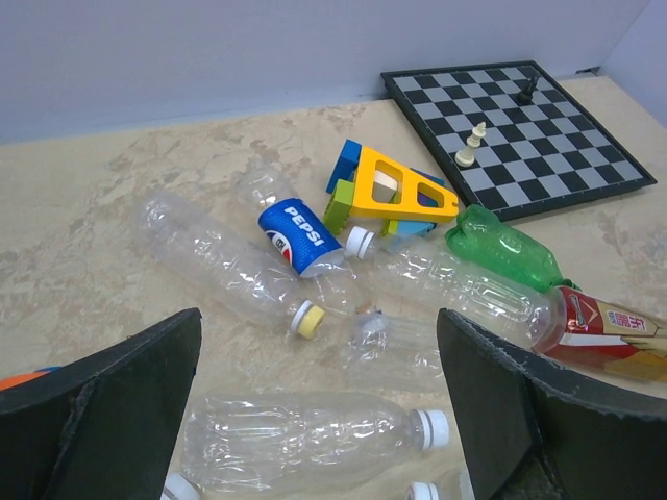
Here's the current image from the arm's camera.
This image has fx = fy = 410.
**Question:** Looking through the camera, which side of the green bottle at (x=480, y=239) does the yellow cap at (x=311, y=320) not sit on, right or left?
**Answer:** right

**Question:** If a finger tracing straight across the picture must touch the yellow cap at (x=311, y=320) before the green bottle at (x=480, y=239), does it start from the right or left?
**Answer:** left

**Question:** Which of the white cap at (x=360, y=239) or the yellow cap at (x=311, y=320) has the larger y coordinate if y increases downward in the image?
**Answer:** the yellow cap

